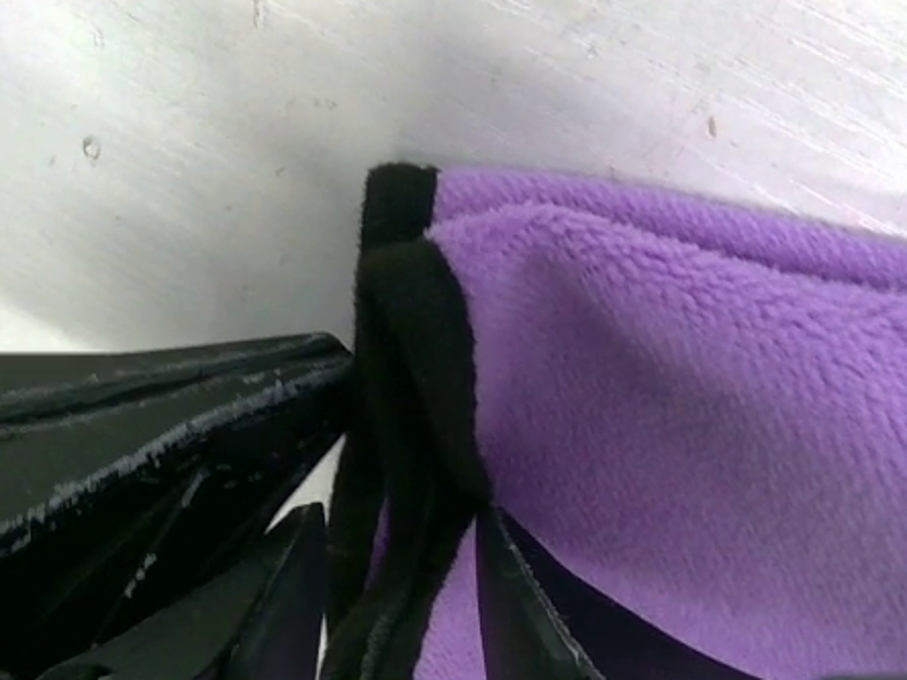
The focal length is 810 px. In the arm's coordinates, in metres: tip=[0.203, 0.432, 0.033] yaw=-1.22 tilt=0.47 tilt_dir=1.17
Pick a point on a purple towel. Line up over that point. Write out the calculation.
Purple towel: pixel (765, 423)
Where the gripper would land: (399, 523)
Gap right in the image ≈ 0.056 m
Gap up in the image ≈ 0.035 m
Image right, in the arm's axes = (cos(yaw), sin(yaw)) = (cos(-1.22), sin(-1.22)) = (0.344, -0.939)
Image up, in the arm's axes = (-sin(yaw), cos(yaw)) = (0.939, 0.344)
Move = gap right × image right + gap up × image up = 0.056 × (0.344, -0.939) + 0.035 × (0.939, 0.344) = (0.052, -0.041) m
Target = tip + move = (0.203, 0.432) + (0.052, -0.041) = (0.255, 0.391) m
Distance to move = √(0.052² + (-0.041)²) = 0.066 m
Lined up before moving (within 0.02 m)? 0.066 ≥ 0.02, so no
